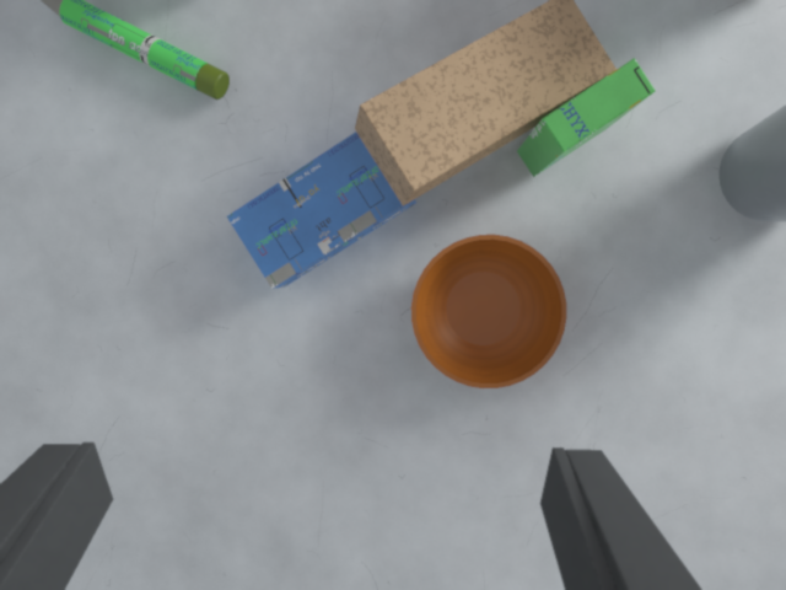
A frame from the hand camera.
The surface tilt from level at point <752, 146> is 83 deg.
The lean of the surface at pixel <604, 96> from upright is 90 deg.
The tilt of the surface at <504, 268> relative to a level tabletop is 40 deg.
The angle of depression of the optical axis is 86 deg.
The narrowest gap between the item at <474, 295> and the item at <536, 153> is 45 mm.
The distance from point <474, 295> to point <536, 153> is 96 mm.
